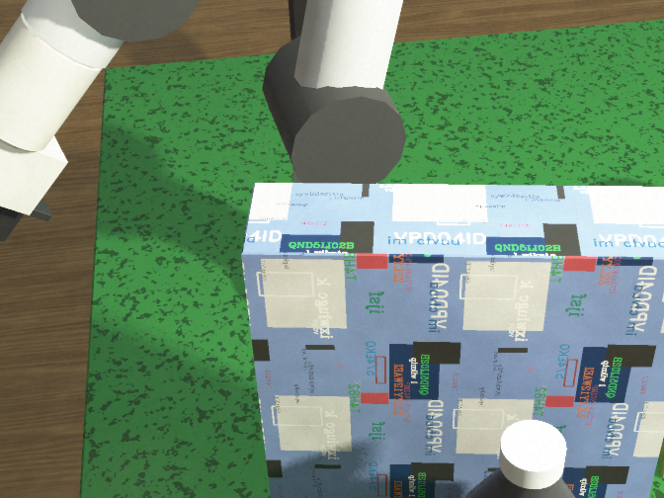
1. how far away is pixel (226, 93) from the camera in this shot
I need it in centimetres. Format: JSON
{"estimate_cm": 113.5}
2. camera to pixel (54, 211) distance pls
I need it in centimetres. Format: JSON
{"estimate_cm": 246.3}
3. depth from camera for pixel (123, 76)
I need it in centimetres. Format: JSON
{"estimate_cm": 116.4}
4. Tell me how far it is between pixel (319, 41) and pixel (123, 76). I need it in centimetres. Format: JSON
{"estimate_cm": 47.2}
5. Checking: how far is pixel (347, 104) from my camera right now? I need it in centimetres. Format: JSON
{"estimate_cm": 74.6}
